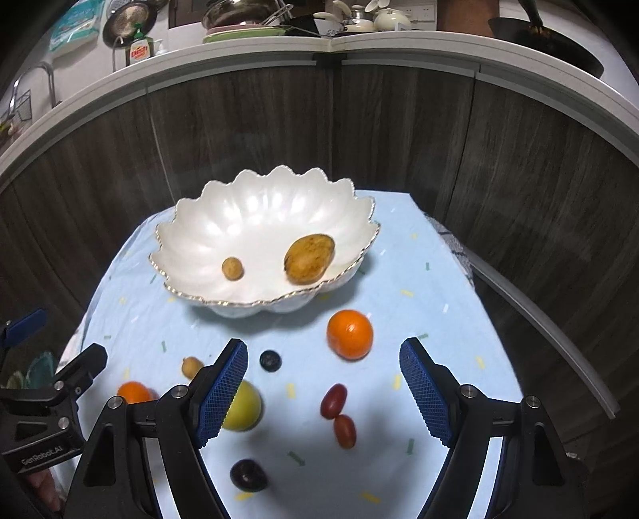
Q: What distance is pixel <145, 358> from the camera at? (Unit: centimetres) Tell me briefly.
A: About 21.1 centimeters from the camera.
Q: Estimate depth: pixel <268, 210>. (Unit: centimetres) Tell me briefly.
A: Maybe 38.2 centimeters.
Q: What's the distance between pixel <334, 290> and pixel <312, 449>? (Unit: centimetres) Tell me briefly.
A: Straight line: 17.4 centimeters.
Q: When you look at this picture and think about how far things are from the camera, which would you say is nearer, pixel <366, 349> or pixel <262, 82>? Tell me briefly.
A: The closer one is pixel <366, 349>.
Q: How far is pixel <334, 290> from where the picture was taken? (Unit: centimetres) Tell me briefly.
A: Approximately 28.4 centimeters.
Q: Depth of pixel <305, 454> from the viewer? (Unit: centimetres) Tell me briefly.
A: About 16.0 centimeters from the camera.
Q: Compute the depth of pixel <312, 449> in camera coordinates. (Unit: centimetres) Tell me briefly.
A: Around 16.3 centimeters.
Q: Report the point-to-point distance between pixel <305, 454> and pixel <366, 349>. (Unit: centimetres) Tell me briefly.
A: It's about 10.6 centimeters.
